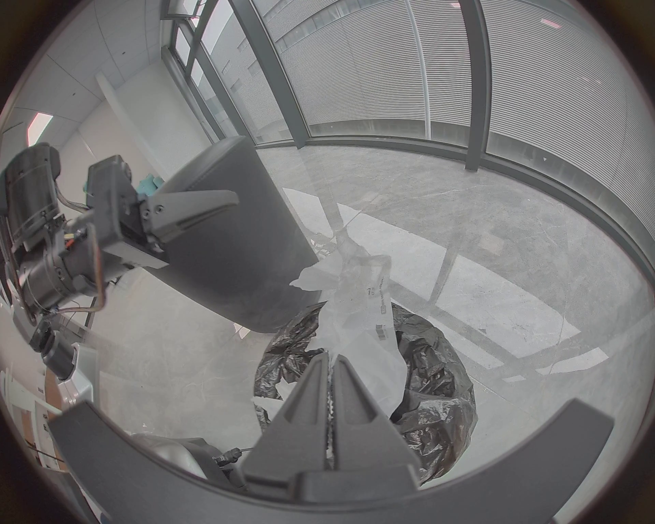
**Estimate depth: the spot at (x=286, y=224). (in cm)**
It's roughly 34.8 cm from the lens.

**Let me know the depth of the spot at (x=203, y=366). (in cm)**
The depth is 50.4 cm.

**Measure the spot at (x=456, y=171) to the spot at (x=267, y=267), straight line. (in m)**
They're about 0.963 m apart.

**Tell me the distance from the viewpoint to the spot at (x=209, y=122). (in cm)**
Its depth is about 243.2 cm.

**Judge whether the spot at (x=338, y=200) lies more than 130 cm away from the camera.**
no

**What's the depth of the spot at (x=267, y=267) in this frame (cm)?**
It's roughly 31.7 cm from the lens.

